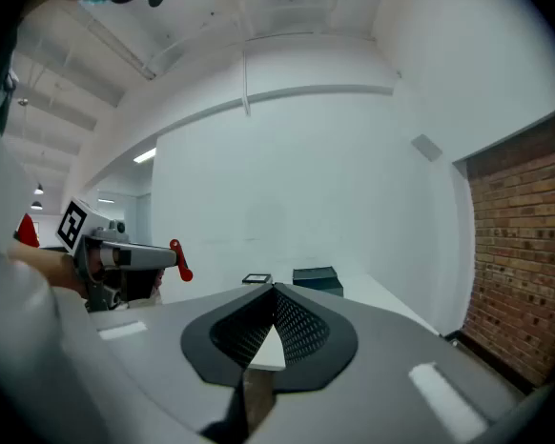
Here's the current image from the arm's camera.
Estimate how far from the lens the box at <317, 278> is.
About 717 millimetres
Where along the depth axis is the spot at pixel <376, 232>, counting from the camera?
About 795 millimetres
How far off is the spot at pixel <241, 83> from whoever took this picture?
About 903 millimetres
Please report the distance between the lens and the spot at pixel <163, 293>.
About 1050 millimetres
Guess how far the spot at pixel <248, 226> is from the lens.
About 925 millimetres
